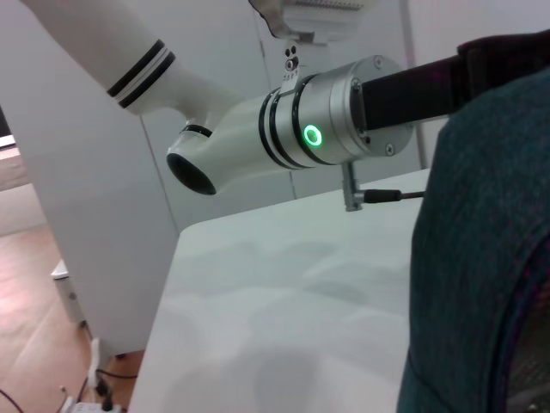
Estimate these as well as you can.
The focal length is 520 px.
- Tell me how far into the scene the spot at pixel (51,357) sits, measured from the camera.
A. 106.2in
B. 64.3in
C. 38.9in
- B
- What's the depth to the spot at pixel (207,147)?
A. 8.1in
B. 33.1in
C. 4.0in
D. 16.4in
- D
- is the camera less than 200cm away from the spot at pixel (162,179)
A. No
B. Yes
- B
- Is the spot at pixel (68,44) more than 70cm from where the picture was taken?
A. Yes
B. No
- B
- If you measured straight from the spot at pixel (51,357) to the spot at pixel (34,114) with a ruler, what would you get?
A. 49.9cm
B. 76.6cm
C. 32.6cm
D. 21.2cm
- B
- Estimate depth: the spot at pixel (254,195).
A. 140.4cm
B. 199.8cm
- A
